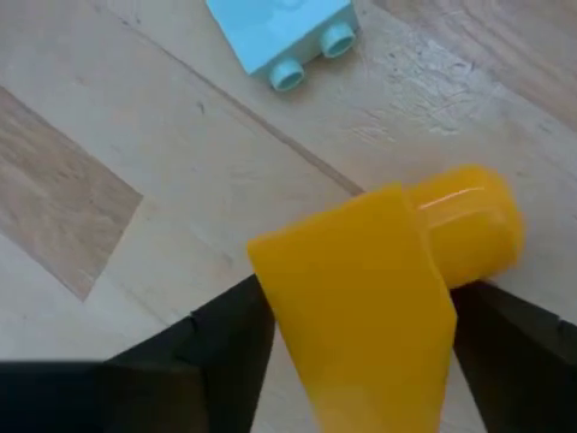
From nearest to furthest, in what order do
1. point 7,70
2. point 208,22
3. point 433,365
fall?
point 433,365
point 208,22
point 7,70

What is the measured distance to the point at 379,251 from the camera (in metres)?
0.080

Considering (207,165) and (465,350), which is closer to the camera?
(465,350)

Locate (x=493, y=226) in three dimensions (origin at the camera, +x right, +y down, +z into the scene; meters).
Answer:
(0.043, 0.002, 0.078)

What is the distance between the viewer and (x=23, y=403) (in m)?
0.038

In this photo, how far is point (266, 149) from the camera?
118 millimetres

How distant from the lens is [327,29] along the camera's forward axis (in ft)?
0.318

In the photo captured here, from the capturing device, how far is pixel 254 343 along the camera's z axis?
0.084 m

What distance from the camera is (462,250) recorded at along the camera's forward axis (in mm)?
80

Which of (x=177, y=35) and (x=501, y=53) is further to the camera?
(x=177, y=35)

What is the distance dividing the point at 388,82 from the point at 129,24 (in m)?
0.085

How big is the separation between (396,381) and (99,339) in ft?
0.356

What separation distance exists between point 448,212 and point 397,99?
0.129 feet

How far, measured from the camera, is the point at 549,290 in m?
0.096

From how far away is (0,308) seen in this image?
15.8 centimetres

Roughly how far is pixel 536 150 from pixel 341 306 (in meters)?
0.064

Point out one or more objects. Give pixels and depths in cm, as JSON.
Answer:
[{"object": "block", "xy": [355, 289], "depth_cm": 8.3}]

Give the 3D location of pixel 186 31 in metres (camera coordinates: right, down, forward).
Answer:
(-0.031, -0.056, 0.122)
